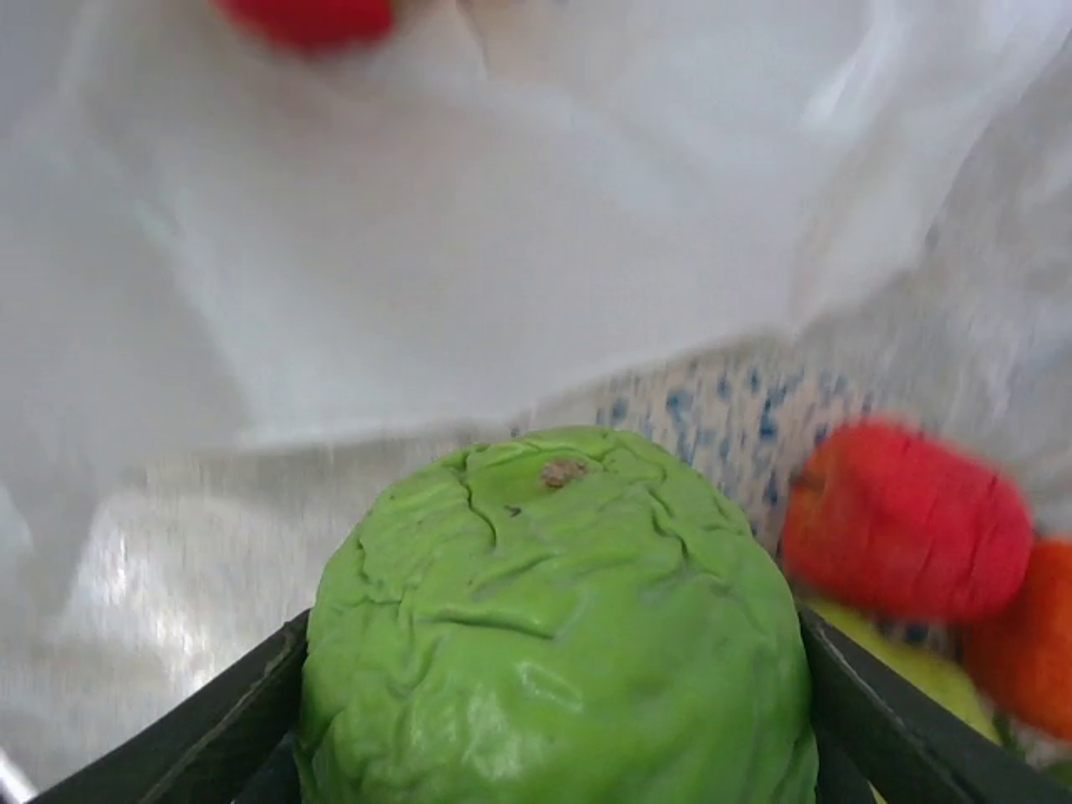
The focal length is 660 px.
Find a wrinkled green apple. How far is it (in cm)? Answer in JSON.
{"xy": [553, 637], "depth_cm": 6.7}
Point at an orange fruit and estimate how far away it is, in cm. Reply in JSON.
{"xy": [1035, 645], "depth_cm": 17.7}
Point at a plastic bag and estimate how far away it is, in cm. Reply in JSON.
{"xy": [419, 218], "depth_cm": 25.5}
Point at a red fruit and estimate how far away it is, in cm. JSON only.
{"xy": [905, 520], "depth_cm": 17.3}
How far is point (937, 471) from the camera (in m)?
0.178
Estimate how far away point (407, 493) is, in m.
0.092
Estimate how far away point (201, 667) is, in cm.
21.2
